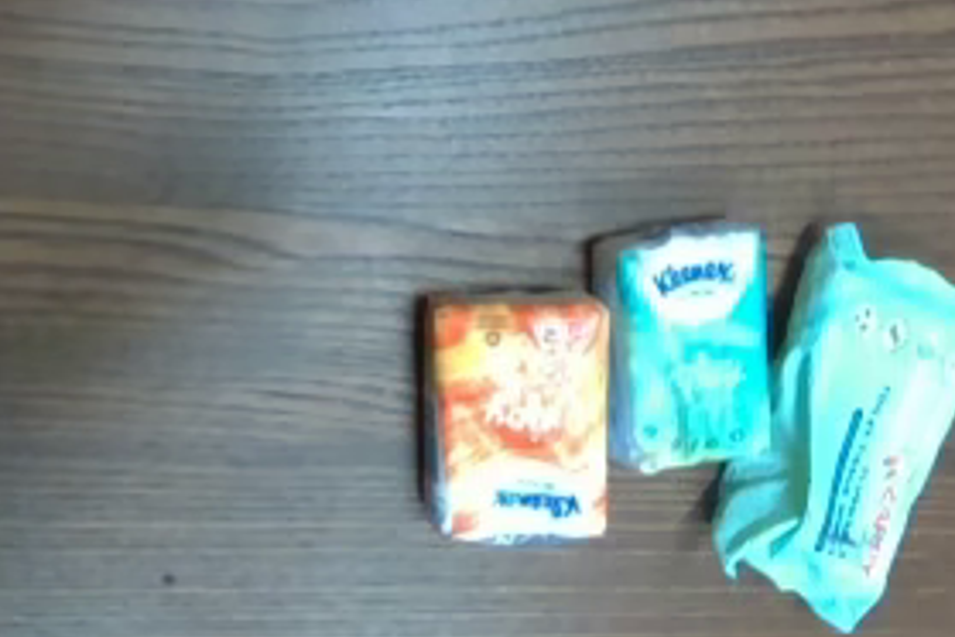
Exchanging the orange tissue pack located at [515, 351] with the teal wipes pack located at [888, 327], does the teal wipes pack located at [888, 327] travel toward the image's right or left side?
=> left
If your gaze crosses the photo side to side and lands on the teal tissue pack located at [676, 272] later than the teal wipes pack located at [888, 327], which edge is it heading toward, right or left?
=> left
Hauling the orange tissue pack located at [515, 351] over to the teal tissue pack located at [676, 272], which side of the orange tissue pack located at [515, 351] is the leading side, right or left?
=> right
